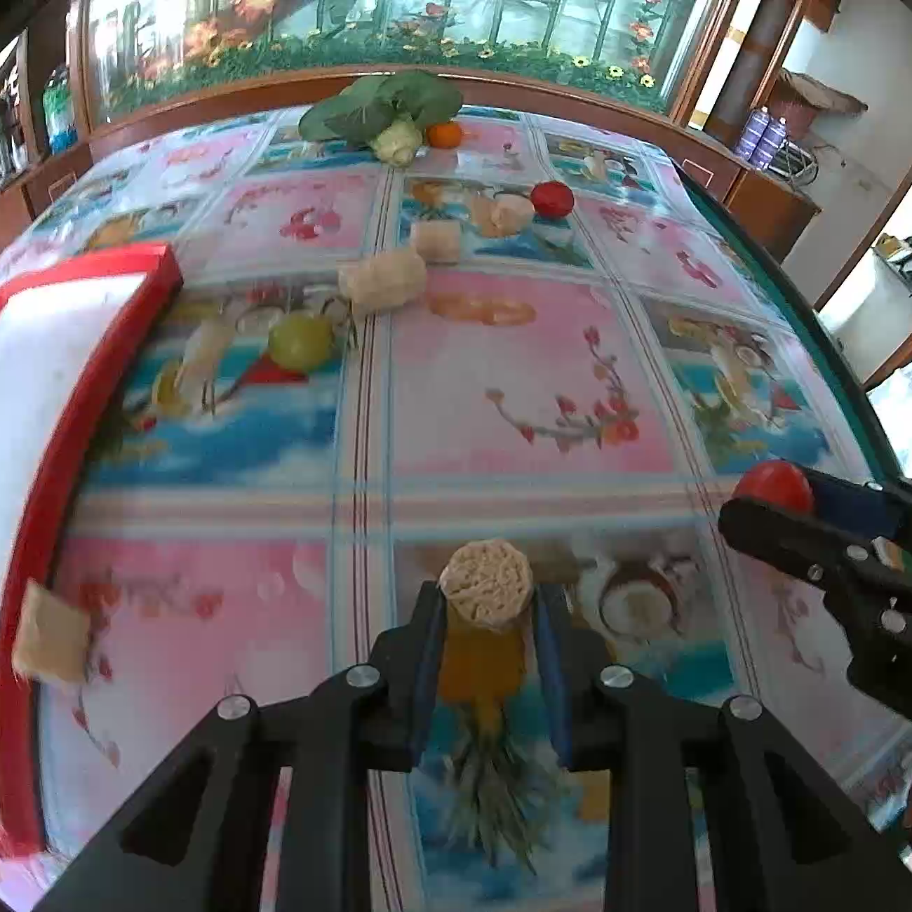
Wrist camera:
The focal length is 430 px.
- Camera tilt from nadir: 32°
